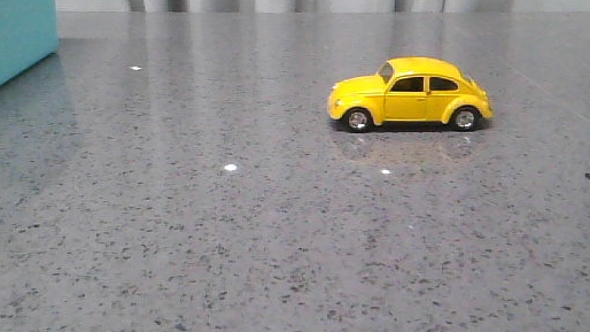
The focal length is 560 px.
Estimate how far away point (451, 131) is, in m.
0.361
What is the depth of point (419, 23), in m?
0.754
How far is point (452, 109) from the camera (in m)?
0.356
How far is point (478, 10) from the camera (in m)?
0.766
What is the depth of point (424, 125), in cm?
36.0
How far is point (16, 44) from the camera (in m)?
0.461
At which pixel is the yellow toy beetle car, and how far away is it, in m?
(416, 87), 0.354 m
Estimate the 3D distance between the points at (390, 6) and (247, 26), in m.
0.229
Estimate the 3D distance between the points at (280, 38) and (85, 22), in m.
0.262
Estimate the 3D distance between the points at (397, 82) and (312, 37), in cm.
50.7
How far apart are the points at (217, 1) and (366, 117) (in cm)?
48.7
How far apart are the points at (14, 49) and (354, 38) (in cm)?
44.6
